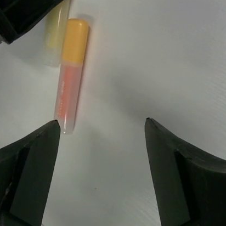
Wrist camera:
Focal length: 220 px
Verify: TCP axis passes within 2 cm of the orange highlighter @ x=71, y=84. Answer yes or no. No.
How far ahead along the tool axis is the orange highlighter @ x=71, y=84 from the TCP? About 2.6 in.
